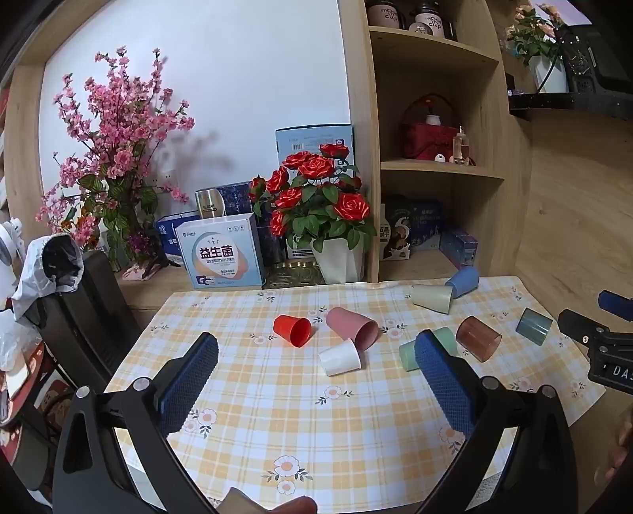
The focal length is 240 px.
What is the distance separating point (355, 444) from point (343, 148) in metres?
0.625

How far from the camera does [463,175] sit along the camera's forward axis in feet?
2.493

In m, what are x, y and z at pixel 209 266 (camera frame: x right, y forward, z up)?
(-0.357, 0.770, -0.013)

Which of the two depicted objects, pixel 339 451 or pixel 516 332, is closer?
pixel 339 451

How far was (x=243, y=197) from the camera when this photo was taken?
77.8 centimetres

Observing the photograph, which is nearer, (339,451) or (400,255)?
(339,451)

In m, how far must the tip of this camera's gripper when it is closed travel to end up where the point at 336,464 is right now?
0.301

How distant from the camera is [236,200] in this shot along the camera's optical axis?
2.567 feet

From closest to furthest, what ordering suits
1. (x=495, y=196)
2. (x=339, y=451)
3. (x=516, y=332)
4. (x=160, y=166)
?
(x=339, y=451) → (x=516, y=332) → (x=495, y=196) → (x=160, y=166)

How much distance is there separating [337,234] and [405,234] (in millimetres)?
382

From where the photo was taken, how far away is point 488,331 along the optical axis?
392mm

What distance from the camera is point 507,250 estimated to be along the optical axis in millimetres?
624

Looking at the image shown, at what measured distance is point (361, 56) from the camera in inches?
17.55

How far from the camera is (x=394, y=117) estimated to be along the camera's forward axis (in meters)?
0.757

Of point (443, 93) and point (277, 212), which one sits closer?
point (277, 212)

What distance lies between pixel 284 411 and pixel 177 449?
0.698ft

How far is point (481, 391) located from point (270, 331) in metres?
0.536

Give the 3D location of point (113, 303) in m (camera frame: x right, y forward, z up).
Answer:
(-0.717, 0.640, -0.146)

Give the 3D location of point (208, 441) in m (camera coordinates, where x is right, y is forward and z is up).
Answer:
(-0.178, 0.299, -0.300)

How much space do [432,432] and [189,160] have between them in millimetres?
1173

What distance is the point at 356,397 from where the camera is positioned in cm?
38.1

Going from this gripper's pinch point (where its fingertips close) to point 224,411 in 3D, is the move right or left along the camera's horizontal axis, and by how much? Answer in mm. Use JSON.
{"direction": "left", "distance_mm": 164}

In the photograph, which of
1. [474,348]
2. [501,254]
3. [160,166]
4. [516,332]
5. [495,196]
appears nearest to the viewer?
[474,348]

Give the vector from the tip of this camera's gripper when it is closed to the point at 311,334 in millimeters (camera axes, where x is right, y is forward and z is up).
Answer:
(-7, 413, -129)

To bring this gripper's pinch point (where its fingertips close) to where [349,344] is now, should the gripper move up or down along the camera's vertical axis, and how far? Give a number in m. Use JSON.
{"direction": "down", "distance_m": 0.115}

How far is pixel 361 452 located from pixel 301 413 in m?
0.125

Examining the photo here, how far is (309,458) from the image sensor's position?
0.280m
